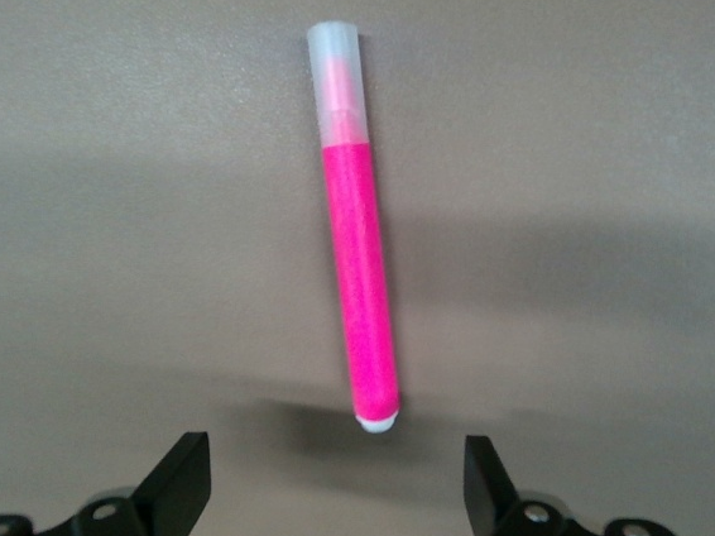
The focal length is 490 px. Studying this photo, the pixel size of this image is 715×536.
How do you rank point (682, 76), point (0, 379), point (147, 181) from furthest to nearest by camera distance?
1. point (0, 379)
2. point (147, 181)
3. point (682, 76)

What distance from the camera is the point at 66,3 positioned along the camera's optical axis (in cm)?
16.3

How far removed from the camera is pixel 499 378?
172 millimetres

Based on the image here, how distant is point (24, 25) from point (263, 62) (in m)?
0.081

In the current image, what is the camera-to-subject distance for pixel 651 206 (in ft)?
0.510

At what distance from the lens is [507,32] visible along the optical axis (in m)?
0.150

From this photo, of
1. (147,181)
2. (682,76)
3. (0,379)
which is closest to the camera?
(682,76)

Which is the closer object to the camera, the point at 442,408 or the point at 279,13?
the point at 279,13

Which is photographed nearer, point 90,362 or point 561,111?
point 561,111

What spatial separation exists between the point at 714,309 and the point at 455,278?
0.289 ft

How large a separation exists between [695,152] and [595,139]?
0.032 m

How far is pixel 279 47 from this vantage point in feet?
0.520

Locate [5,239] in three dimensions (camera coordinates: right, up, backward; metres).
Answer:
(-0.129, 0.010, -0.182)

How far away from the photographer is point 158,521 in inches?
4.58

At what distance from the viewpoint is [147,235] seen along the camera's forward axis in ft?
0.577

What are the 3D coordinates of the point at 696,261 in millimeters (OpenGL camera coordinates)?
(113, 2, -157)

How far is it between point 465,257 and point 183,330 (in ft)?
0.346

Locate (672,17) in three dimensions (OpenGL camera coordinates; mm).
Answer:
(96, 76, -144)

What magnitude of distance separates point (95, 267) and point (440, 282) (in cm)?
12.5

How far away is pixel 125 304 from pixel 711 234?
0.672 ft

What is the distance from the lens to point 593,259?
16.1cm

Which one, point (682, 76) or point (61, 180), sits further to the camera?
point (61, 180)

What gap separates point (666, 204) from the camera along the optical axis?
15.5 cm
